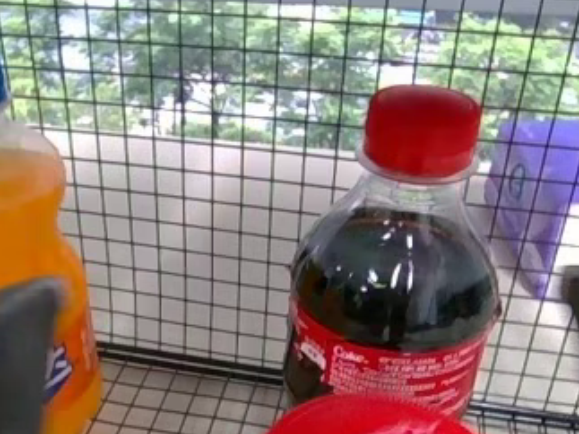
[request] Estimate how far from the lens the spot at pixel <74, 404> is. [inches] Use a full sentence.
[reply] Looking through the camera, the spot at pixel <74, 404> is about 10.8 inches away.
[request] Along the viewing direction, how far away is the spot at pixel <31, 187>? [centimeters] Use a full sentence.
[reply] Relative to the camera, the spot at pixel <31, 187> sits at a depth of 23.1 centimeters.
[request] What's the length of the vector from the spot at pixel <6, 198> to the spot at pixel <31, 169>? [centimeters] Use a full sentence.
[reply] The segment joining the spot at pixel <6, 198> and the spot at pixel <31, 169> has a length of 1.7 centimeters.
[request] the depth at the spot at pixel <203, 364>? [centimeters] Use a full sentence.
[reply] The spot at pixel <203, 364> has a depth from the camera of 33.5 centimeters.
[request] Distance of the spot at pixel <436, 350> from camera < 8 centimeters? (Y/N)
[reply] N
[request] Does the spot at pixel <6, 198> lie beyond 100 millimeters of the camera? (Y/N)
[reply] Y
